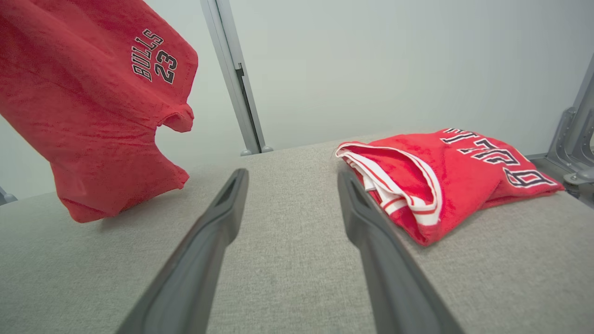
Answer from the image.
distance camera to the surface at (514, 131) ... 72.0 centimetres
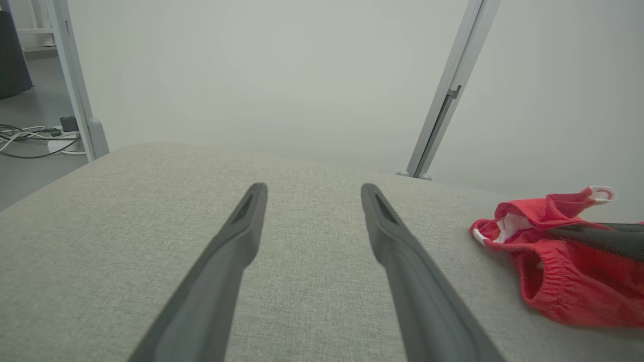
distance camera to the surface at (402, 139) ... 70.0 centimetres
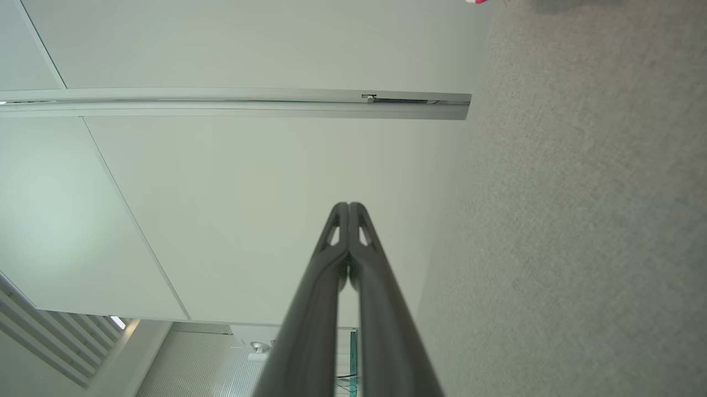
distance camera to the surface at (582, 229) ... 16.2 centimetres
